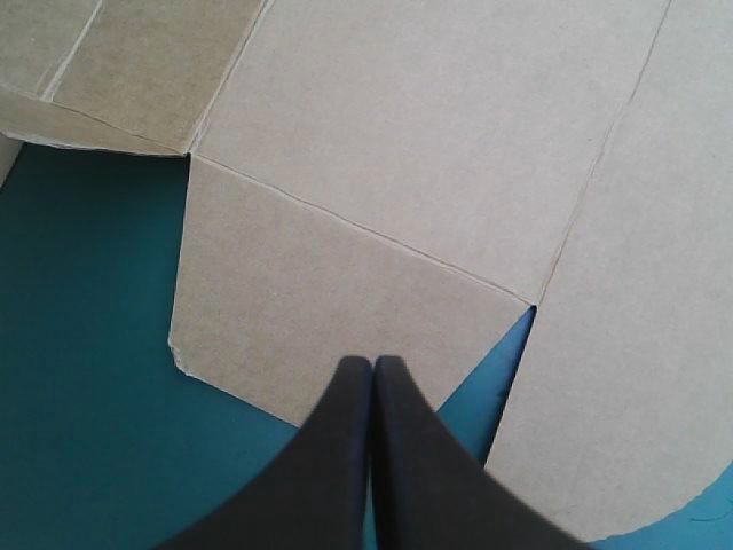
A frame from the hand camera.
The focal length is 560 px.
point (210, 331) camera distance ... 27.3 cm.
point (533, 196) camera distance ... 27.2 cm.
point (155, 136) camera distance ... 29.2 cm.
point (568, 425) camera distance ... 25.4 cm.
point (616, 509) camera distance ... 24.7 cm.
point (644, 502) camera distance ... 24.6 cm.
